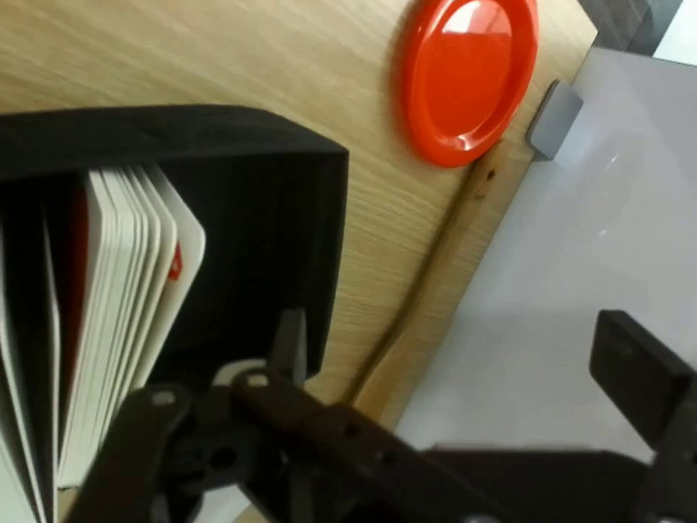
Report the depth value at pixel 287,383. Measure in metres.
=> 0.115
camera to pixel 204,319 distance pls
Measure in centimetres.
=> 31.1
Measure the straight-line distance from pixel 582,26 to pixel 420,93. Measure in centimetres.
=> 19.8
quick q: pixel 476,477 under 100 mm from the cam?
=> Yes.
